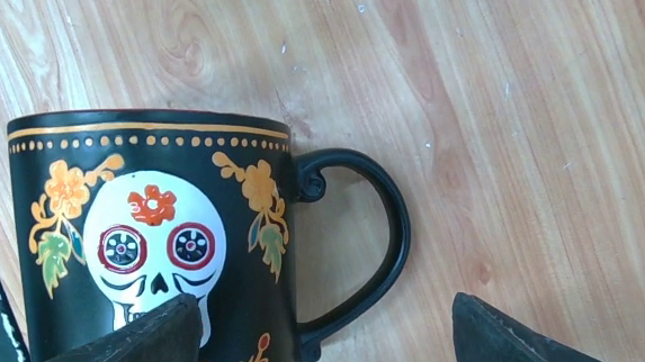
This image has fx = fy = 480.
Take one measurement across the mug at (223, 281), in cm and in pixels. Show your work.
Physical span ≈ 14.6 cm
Edge pixels: (22, 284), (395, 279)
Apparent span = √((395 − 22)² + (284 − 279)²) = 373 px
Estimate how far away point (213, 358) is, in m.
0.157
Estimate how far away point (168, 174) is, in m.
0.147
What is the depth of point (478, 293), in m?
0.221
